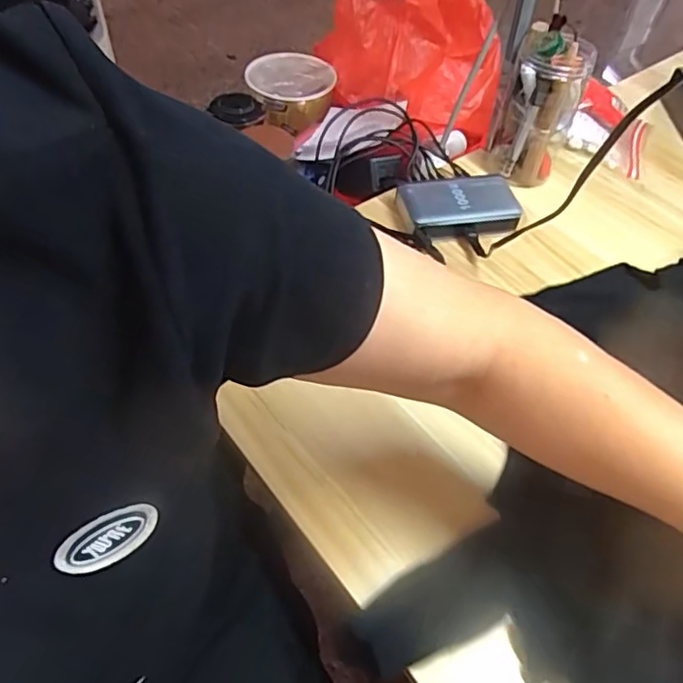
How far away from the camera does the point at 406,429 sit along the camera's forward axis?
503 millimetres

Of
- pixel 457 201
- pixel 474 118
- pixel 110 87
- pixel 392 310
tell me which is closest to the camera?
pixel 110 87

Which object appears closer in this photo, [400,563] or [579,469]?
[579,469]

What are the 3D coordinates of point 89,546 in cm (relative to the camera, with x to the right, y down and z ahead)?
(-9.8, 8.0, 23.2)

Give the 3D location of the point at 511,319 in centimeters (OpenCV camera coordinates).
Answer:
(10.0, -1.3, 35.1)

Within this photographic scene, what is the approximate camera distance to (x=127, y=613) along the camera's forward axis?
275mm

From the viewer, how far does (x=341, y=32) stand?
0.979m

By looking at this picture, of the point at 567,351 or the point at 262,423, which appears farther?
the point at 262,423

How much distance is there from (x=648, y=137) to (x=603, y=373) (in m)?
0.599

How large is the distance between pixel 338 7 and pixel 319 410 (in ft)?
2.500

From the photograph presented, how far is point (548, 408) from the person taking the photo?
345mm

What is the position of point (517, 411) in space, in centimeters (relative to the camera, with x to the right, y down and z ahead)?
(10.5, 4.2, 35.4)

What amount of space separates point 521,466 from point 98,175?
1.334ft

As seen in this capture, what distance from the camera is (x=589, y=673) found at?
396mm

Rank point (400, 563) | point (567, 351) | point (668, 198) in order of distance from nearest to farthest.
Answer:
1. point (567, 351)
2. point (400, 563)
3. point (668, 198)

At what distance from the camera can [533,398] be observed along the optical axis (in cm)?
34.6

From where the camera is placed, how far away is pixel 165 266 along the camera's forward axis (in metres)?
0.195

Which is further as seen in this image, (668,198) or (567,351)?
(668,198)

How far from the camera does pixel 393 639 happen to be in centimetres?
41.0

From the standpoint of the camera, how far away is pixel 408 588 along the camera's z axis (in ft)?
1.412

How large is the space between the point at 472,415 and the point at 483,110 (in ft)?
2.254

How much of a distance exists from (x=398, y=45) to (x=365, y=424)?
70.9 centimetres

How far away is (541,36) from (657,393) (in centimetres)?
46.0
